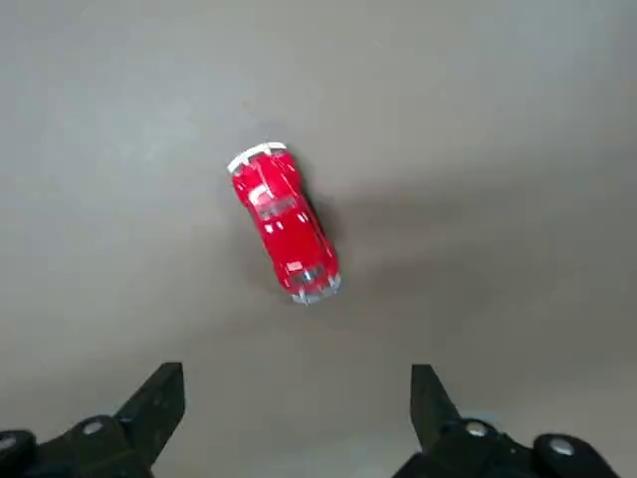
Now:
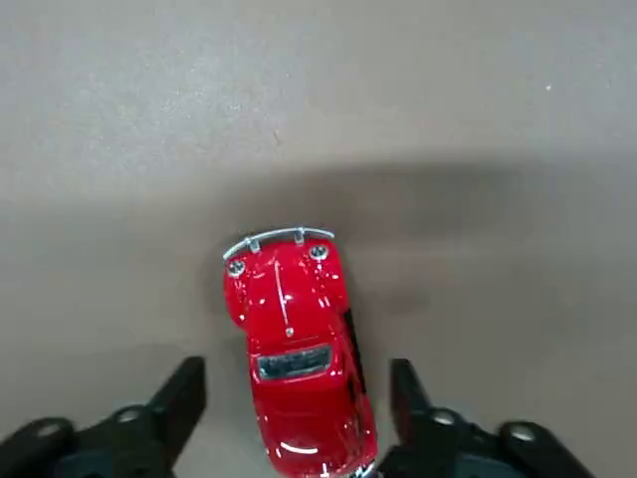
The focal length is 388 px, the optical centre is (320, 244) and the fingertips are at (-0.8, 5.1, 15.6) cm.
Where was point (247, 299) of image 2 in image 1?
[244, 189]
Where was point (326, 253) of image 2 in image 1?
[283, 155]
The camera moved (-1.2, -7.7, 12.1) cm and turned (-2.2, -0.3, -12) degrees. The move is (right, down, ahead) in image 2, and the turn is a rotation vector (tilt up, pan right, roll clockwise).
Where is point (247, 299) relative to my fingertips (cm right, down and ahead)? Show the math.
Same point in image 1: (244, 189)
Lens distortion: small
Without the rotation = (244, 189) rotated by (2.2, 0.3, 12) degrees = (260, 159)
Disparity in y = 159 - 299 = -140 px
Pixels from centre = 159 - 244 = -85 px
Depth = (focal length * move down - pixels from centre * move ahead) / disparity = (388 * (-7.7) - (-85) * 12.1) / (-140) = (-2987.6 - (-1028.5)) / (-140) = -1959.1 / (-140) = 14.0 cm
Right of the camera = (x - centre x) * depth / focal length = (247 - 320) * 14.0 / 388 = -2.6 cm
Down from the camera = (y - centre y) * depth / focal length = (299 - 244) * 14.0 / 388 = 2.0 cm
From the fingertips = (right, down, depth) - fingertips = (-2.6, 2.0, 14.0) - (-0.8, 5.1, 15.6) = (-1.8, -3.1, -1.6) cm
Between the fingers? no
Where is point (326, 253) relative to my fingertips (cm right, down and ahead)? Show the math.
Same point in image 1: (283, 155)
Lens distortion: small
Without the rotation = (283, 155) rotated by (2.2, 0.3, 12) degrees = (306, 134)
Disparity in y = 134 - 253 = -119 px
Pixels from centre = 134 - 244 = -110 px
Depth = (focal length * move down - pixels from centre * move ahead) / disparity = (388 * (-7.7) - (-110) * 12.1) / (-119) = (-2987.6 - (-1331)) / (-119) = -1656.6 / (-119) = 13.9 cm
Right of the camera = (x - centre x) * depth / focal length = (326 - 320) * 13.9 / 388 = 0.2 cm
Down from the camera = (y - centre y) * depth / focal length = (253 - 244) * 13.9 / 388 = 0.3 cm
From the fingertips = (right, down, depth) - fingertips = (0.2, 0.3, 13.9) - (-0.8, 5.1, 15.6) = (1.0, -4.8, -1.7) cm
Between the fingers? no
